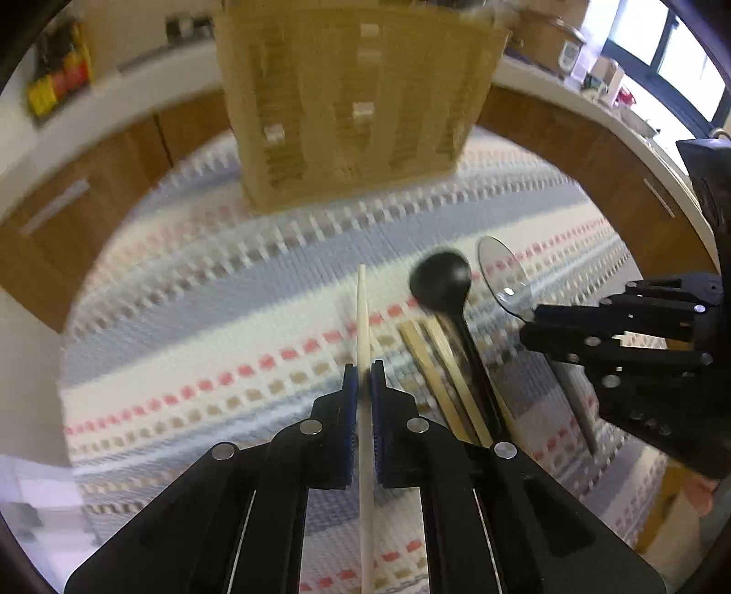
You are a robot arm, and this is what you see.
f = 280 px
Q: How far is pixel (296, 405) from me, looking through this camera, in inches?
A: Roughly 5.2 inches from the viewpoint.
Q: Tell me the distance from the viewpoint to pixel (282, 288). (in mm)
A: I'd estimate 161 millimeters.
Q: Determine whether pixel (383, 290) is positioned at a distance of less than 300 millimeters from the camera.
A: Yes
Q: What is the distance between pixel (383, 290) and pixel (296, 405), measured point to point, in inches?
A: I get 3.2 inches.
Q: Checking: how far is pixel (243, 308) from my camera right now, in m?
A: About 0.152 meters from the camera.
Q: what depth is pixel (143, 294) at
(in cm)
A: Looks like 14.8 centimeters.
